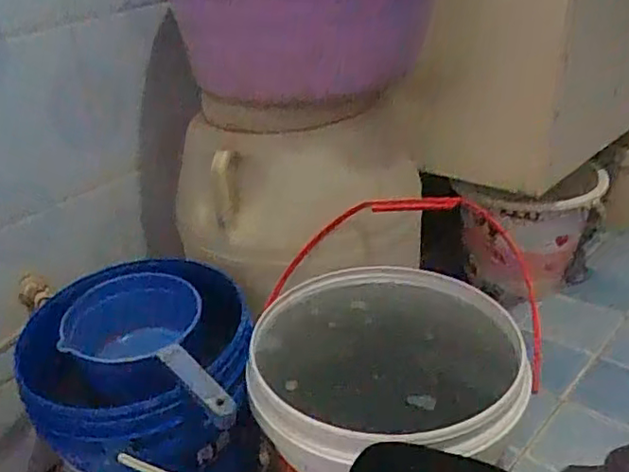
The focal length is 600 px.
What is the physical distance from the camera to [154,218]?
988 mm

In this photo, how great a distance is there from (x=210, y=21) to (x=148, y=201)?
0.992 feet

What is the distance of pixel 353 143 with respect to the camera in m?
0.905

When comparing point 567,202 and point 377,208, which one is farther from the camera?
point 567,202

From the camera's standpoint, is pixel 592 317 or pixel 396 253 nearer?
pixel 396 253

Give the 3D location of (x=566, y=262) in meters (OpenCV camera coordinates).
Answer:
(0.528, 0.059, 1.349)

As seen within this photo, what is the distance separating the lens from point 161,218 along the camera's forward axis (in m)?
1.002

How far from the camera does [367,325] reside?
77.3cm

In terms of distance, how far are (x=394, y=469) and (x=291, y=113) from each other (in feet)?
1.551

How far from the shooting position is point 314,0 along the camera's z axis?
0.734m

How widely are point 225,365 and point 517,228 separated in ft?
2.467

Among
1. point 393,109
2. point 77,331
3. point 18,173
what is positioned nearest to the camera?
point 77,331

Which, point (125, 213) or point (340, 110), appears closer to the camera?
point (340, 110)

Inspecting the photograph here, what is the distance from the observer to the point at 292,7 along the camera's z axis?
745 millimetres

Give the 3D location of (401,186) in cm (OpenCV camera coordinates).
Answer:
(15.4, -8.7, 112.1)

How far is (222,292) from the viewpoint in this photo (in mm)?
780

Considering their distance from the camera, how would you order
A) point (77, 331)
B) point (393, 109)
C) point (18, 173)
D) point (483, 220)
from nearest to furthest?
point (77, 331) < point (18, 173) < point (393, 109) < point (483, 220)

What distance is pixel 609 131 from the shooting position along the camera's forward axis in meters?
1.416

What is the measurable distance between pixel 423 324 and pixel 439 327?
0.064 ft

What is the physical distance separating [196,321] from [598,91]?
1005mm

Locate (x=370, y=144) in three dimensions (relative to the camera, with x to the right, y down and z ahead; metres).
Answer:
(0.082, -0.138, 0.939)

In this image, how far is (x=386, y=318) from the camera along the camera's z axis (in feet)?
2.544

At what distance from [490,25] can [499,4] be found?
0.110ft
